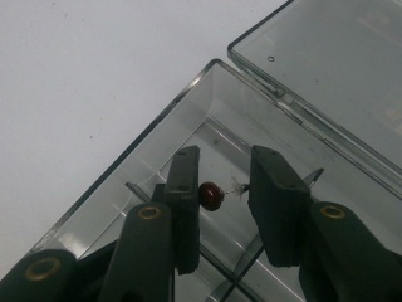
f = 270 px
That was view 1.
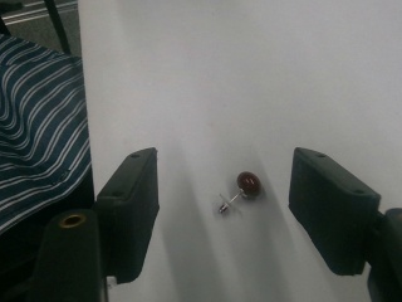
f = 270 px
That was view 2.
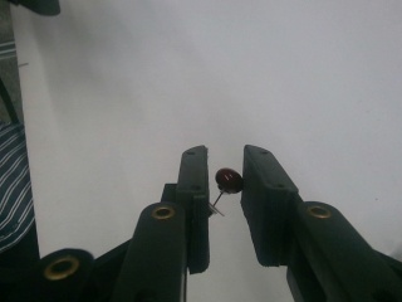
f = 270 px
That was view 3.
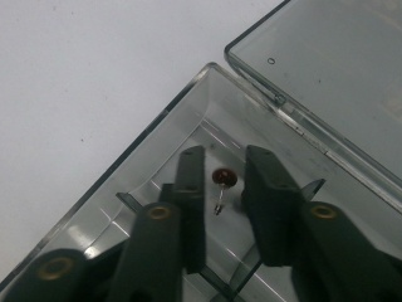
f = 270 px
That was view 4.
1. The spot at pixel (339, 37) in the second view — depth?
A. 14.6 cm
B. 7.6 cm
A
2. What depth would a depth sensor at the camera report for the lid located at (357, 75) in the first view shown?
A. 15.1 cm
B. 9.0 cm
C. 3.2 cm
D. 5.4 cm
A
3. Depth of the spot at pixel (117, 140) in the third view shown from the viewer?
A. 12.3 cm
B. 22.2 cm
B
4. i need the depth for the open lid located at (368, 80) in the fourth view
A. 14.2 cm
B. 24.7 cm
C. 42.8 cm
A
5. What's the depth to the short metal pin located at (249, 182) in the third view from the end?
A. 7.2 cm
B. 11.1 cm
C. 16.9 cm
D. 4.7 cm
B
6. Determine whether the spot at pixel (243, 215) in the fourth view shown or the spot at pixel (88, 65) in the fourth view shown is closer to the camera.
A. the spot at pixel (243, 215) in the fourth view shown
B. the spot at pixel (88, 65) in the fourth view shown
A
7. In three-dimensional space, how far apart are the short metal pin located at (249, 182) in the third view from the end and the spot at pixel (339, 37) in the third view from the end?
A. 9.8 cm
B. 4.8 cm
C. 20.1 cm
A
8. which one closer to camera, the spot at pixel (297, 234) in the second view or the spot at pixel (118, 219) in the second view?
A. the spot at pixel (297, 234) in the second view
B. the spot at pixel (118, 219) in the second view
B
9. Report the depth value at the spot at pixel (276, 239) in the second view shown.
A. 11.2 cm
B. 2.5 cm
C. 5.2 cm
A
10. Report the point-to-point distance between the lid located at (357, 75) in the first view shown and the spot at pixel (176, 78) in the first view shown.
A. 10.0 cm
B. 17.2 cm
A
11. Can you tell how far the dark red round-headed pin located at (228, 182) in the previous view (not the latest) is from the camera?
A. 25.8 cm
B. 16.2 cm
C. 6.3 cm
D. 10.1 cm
D
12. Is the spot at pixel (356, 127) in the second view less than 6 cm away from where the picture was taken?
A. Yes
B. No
B
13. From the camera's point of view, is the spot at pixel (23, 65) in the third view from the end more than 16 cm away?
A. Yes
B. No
A
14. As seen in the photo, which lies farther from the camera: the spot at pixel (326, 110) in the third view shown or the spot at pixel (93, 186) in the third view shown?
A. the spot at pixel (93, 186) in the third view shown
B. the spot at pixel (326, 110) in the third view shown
B
